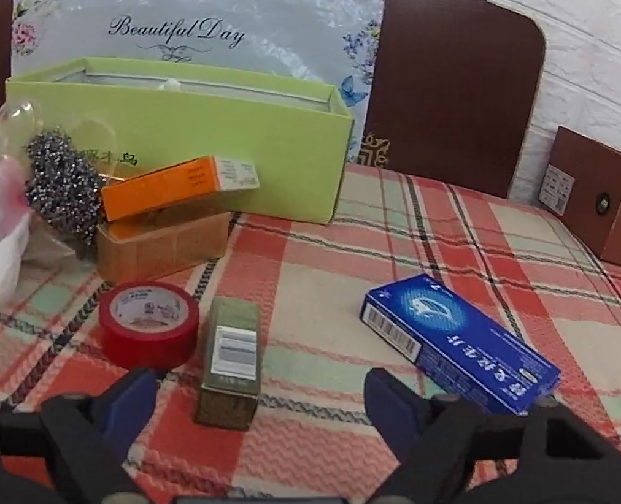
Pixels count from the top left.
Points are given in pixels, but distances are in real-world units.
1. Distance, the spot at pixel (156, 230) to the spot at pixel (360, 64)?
14.0 inches
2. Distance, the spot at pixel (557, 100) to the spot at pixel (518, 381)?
18.3 inches
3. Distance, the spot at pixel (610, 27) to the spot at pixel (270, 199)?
20.8 inches
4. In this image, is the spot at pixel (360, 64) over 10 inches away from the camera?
Yes
